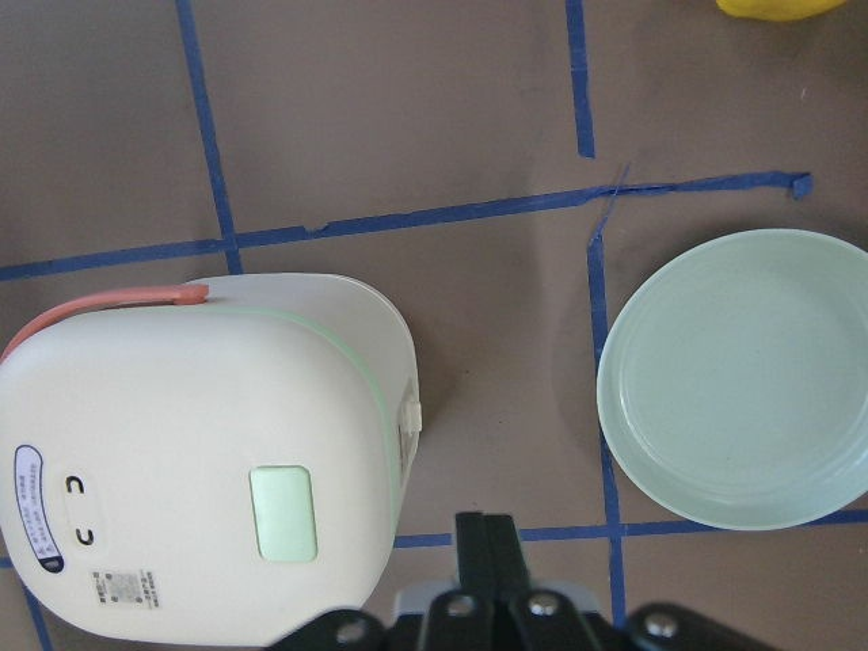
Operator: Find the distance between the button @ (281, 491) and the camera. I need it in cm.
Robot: 26 centimetres
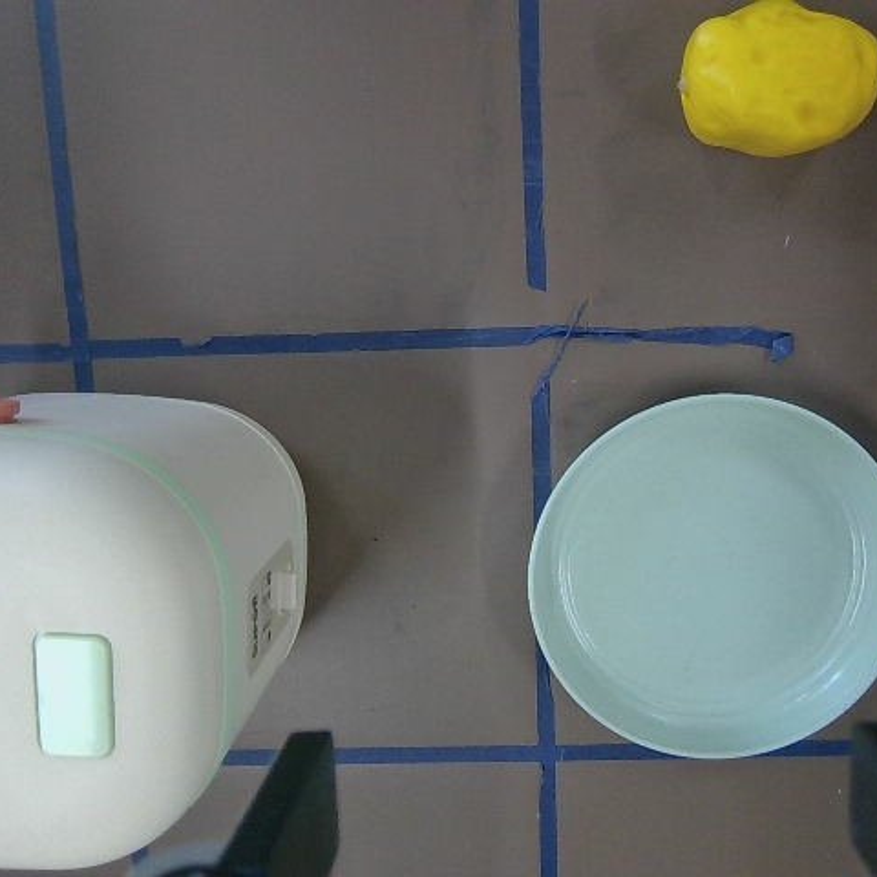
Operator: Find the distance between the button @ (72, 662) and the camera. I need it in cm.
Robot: 28 centimetres
